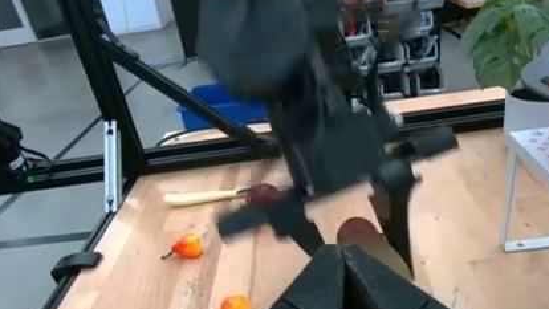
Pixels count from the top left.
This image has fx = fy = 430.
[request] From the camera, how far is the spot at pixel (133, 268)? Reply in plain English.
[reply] The spot at pixel (133, 268) sits about 53.0cm away.
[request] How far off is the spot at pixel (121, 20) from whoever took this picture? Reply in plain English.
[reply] 526.4cm, roughly.
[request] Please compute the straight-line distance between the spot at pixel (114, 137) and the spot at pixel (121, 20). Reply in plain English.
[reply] It's about 505.8cm.
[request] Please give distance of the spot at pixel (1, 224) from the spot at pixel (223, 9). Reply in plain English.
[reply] About 260.2cm, straight-line.
